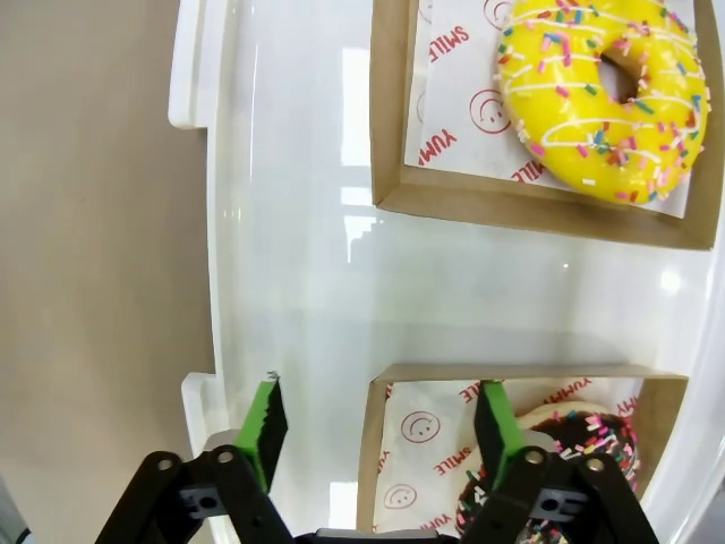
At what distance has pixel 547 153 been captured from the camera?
127mm

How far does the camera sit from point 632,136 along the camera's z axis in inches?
4.53

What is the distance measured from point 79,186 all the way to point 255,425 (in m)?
0.151

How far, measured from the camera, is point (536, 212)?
5.61 inches

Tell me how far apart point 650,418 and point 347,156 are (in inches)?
7.46

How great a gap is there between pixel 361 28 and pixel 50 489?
0.373 m

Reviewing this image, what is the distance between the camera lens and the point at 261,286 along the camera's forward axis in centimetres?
16.8

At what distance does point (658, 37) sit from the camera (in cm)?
10.4

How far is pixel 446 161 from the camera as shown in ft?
0.496

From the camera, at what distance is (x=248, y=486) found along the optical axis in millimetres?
86

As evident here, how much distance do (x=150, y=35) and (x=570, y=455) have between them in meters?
0.262

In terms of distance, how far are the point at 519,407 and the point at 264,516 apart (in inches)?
5.34

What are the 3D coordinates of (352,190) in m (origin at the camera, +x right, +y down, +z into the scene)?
(-0.004, -0.036, 0.157)

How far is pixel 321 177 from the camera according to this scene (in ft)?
0.513

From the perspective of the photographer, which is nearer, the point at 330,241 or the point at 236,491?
the point at 236,491

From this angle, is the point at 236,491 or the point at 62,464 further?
the point at 62,464

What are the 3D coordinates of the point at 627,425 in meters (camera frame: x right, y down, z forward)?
(0.119, 0.065, 0.152)

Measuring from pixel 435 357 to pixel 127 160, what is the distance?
0.167 meters

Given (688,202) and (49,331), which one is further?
(49,331)

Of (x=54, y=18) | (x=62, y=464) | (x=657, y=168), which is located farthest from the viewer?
(x=62, y=464)

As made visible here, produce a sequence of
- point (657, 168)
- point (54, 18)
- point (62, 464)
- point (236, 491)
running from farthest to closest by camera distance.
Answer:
point (62, 464) > point (54, 18) > point (657, 168) > point (236, 491)

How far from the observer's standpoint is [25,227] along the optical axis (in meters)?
0.174

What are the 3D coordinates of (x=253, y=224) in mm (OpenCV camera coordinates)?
(-45, -23, 161)
